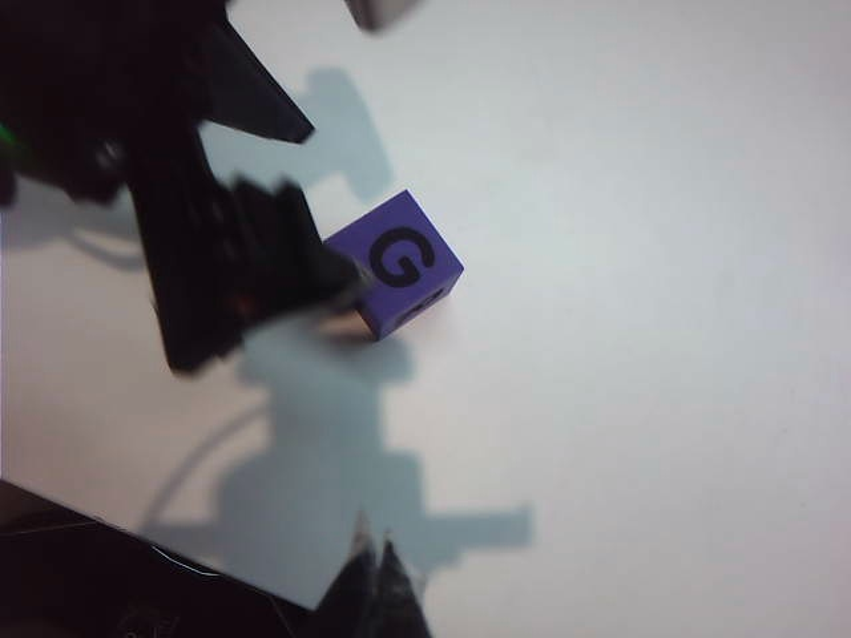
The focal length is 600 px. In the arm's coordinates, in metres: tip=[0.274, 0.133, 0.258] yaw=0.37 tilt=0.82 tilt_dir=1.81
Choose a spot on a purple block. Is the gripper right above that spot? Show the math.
Purple block: at (394, 239)
Going straight down, the gripper lands at: (361, 497)
Gap right in the picture ≈ 0.009 m
Gap up in the picture ≈ 0.123 m
Picture right, in the arm's axes = (cos(yaw), sin(yaw)) = (cos(0.37), sin(0.37)) = (0.932, 0.362)
Picture up, in the arm's axes = (-sin(yaw), cos(yaw)) = (-0.362, 0.932)
Move = gap right × picture right + gap up × picture up = 0.009 × (0.932, 0.362) + 0.123 × (-0.362, 0.932) = (-0.036, 0.118) m
Goal = tip + move = (0.274, 0.133) + (-0.036, 0.118) = (0.238, 0.251) m
Length of the move = √((-0.036)² + 0.118²) = 0.123 m
Lined up (within 0.02 m)? 0.123 ≥ 0.02, so no
